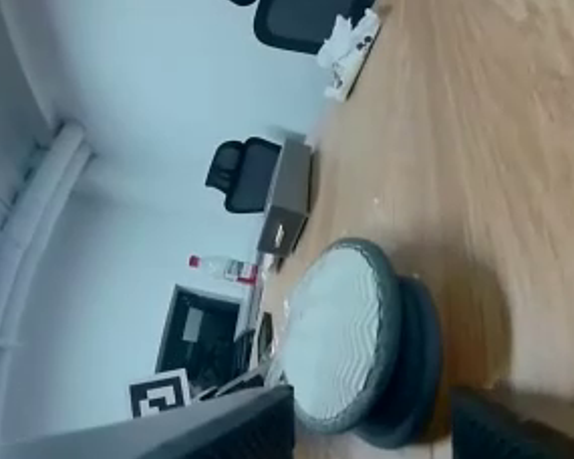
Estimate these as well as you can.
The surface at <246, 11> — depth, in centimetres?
Seen from the camera, the surface at <246, 11> lies at a depth of 130.6 centimetres.
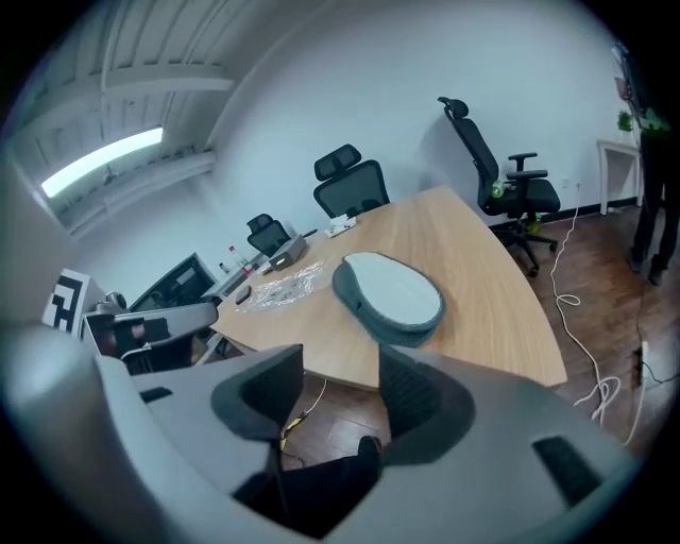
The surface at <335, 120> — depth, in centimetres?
Seen from the camera, the surface at <335, 120> lies at a depth of 115.5 centimetres.
